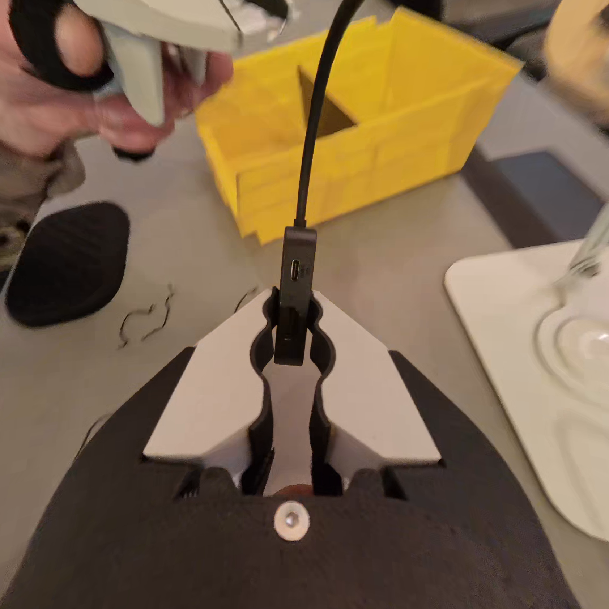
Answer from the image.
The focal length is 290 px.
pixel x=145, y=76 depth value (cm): 12.0
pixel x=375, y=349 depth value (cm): 9.5
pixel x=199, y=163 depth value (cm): 44.7
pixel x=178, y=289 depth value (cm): 31.6
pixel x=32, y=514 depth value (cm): 20.6
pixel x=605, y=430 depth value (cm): 20.8
